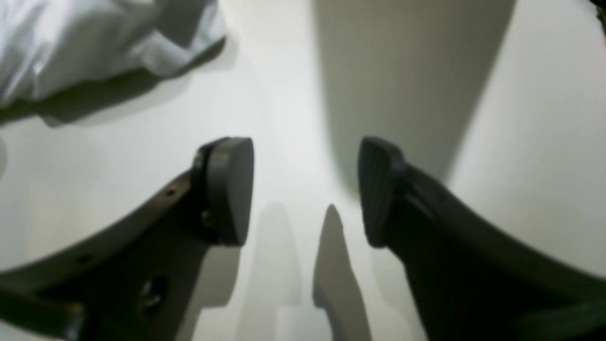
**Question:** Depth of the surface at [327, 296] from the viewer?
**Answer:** Around 15.2 centimetres.

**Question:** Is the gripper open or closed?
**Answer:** Open

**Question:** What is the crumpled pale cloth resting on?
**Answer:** The cloth is resting on a pale, smooth surface.

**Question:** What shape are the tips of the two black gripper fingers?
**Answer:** They are roughly rectangular, with flat faces and rounded corners.

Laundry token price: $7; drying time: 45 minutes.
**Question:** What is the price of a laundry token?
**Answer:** A laundry token costs $7.

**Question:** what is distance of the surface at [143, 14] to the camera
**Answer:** Estimated at 16.6 centimetres.

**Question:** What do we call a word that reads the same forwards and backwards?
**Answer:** A word that reads the same both ways is called a palindrome.

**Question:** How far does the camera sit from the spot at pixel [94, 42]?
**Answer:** The camera is 16.3 centimetres from the spot at pixel [94, 42].

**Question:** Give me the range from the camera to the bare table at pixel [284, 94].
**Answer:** Somewhere near 18.9 centimetres.

